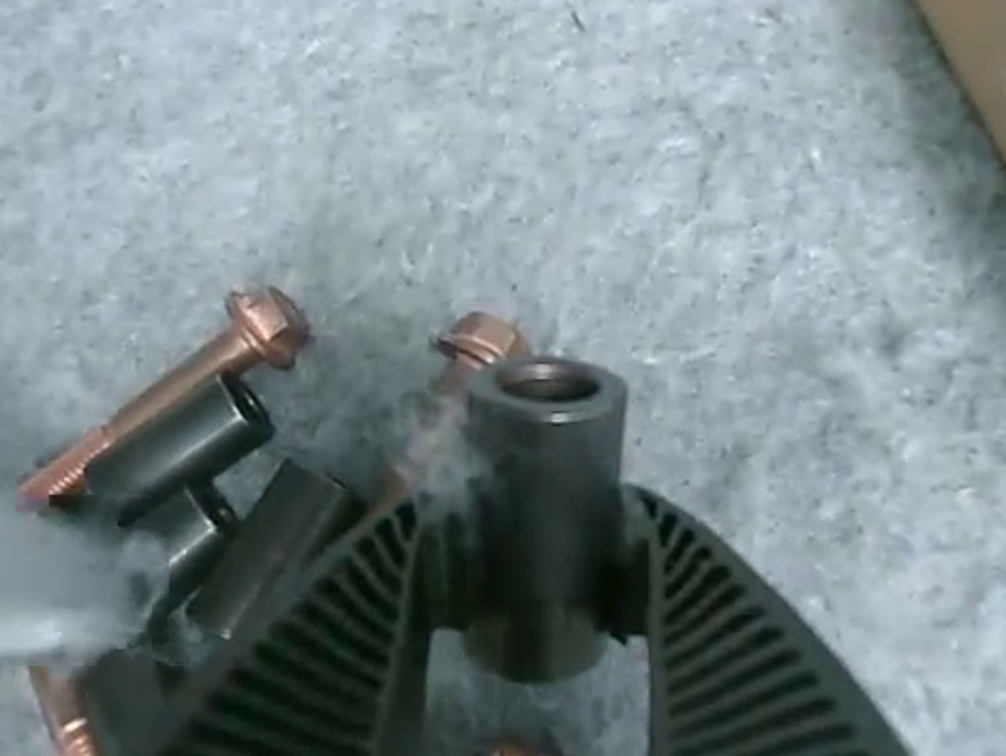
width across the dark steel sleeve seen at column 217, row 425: 16 mm
